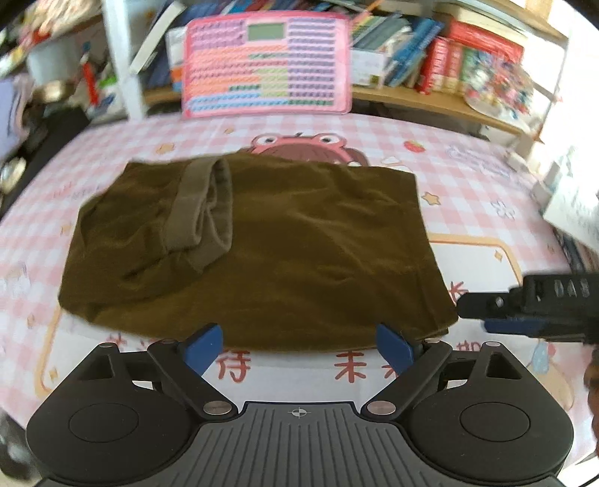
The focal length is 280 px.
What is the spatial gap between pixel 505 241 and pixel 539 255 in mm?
63

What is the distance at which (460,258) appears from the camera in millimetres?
262

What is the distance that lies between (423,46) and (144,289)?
622mm

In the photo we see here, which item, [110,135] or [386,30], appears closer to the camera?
[386,30]

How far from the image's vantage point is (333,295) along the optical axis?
0.217 metres

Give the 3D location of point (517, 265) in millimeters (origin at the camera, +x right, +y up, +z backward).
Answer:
(255, -7, -258)

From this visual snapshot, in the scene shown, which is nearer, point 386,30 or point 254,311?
point 254,311

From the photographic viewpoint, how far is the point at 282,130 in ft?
1.365

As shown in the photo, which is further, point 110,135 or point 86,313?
point 110,135

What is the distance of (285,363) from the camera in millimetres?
195

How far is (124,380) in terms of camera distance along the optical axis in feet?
0.207

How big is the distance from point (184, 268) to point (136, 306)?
54mm

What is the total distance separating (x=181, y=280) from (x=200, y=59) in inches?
17.21

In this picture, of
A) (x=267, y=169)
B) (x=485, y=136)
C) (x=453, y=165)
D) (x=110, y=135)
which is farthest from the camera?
(x=485, y=136)

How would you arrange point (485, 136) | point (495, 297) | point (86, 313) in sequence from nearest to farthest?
1. point (495, 297)
2. point (86, 313)
3. point (485, 136)

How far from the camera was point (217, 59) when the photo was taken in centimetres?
40.2

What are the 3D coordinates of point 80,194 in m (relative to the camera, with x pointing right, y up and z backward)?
(-0.338, 0.099, -0.326)

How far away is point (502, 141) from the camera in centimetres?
56.8

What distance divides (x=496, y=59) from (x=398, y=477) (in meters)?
0.704

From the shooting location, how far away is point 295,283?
0.225 m

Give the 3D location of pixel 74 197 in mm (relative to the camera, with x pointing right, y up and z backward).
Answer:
(-349, 95, -323)

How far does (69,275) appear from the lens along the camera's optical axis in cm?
19.2

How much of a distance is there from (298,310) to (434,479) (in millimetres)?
171
